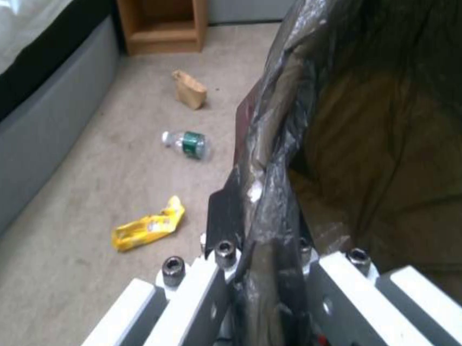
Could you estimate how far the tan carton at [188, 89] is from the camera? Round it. about 41in
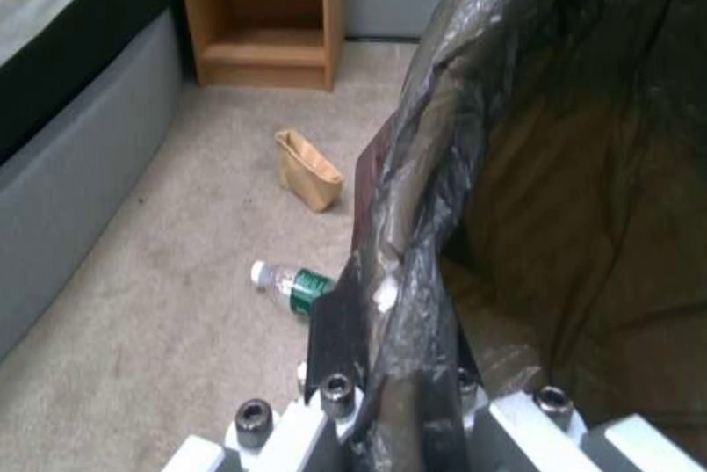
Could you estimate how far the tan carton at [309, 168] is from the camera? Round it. about 34in
